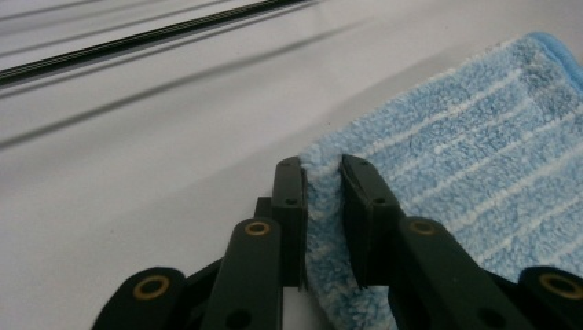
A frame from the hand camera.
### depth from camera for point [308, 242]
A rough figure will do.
Somewhere near 84 millimetres.

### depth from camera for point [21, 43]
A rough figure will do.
Somewhere near 118 millimetres.

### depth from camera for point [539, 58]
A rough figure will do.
Somewhere near 113 millimetres.

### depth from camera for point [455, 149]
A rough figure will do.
Somewhere near 99 millimetres.

